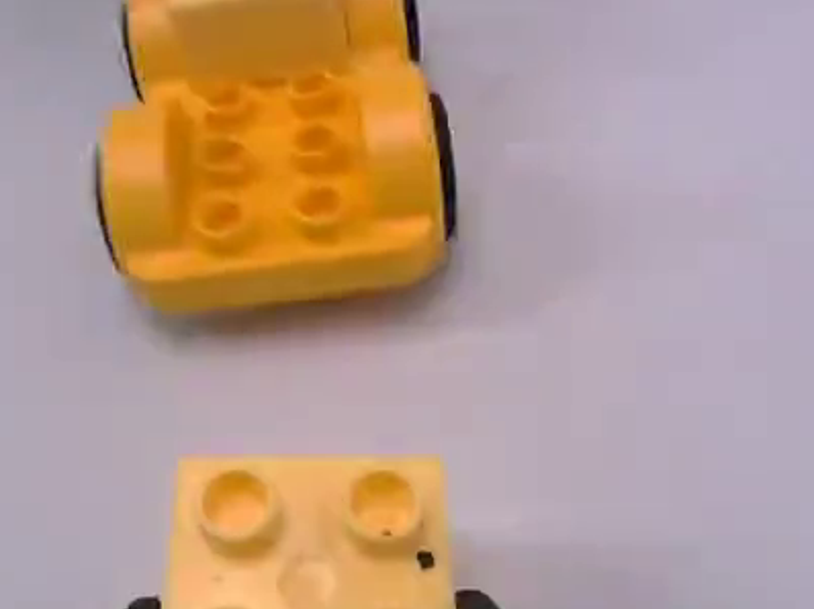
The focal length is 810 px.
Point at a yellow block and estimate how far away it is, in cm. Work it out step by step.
Location: (264, 191)
Opposite edges: (103, 206), (440, 169)
Apparent size = sqrt((440 - 103)**2 + (206 - 169)**2) = 339 px
Actual size ~ 5.6 cm
Depth = focal length * actual size / apparent size = 810 * 5.6 / 339 = 13.4 cm
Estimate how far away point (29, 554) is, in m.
0.129
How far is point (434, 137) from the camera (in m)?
0.135
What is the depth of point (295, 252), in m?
0.131
